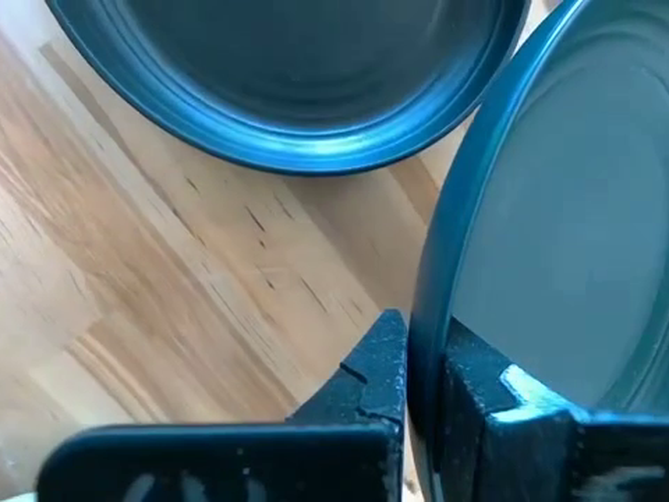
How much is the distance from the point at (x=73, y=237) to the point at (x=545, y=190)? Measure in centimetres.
~18.4 centimetres
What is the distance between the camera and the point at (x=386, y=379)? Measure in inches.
~2.7 inches
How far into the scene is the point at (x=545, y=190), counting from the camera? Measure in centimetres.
~12.8 centimetres
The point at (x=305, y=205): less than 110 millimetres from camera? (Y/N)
N
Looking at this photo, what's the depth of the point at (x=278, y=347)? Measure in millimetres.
~220 millimetres
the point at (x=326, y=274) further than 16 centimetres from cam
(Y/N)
Y
